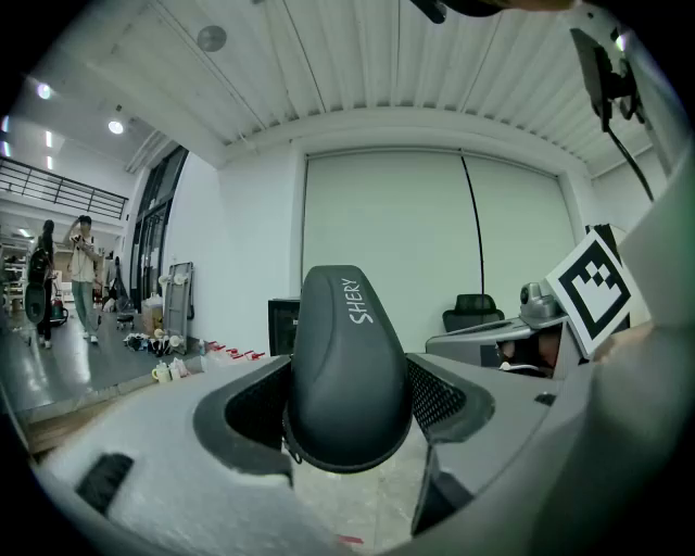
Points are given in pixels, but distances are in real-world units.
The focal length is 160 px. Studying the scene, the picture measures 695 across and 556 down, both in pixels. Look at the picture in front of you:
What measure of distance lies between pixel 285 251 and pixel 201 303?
4.417ft

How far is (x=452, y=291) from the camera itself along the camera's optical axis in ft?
4.25

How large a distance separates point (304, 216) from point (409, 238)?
3.400 ft

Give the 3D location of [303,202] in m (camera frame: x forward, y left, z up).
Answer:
(1.574, 0.460, 0.760)

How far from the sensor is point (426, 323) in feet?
4.35

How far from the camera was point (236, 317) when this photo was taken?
57.82 inches

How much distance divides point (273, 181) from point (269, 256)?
0.78 meters

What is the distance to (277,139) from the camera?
1389mm

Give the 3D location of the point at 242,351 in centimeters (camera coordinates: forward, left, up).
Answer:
(144.8, 109.9, -78.6)

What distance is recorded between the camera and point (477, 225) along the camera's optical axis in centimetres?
125.1

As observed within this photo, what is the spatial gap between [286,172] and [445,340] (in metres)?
1.83

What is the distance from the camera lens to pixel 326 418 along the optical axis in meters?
0.07

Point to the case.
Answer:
[348, 370]

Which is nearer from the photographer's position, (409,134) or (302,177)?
(409,134)

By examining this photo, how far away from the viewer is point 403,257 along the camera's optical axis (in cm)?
138.5

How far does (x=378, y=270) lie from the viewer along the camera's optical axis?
142.3 centimetres

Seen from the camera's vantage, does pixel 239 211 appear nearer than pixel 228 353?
No
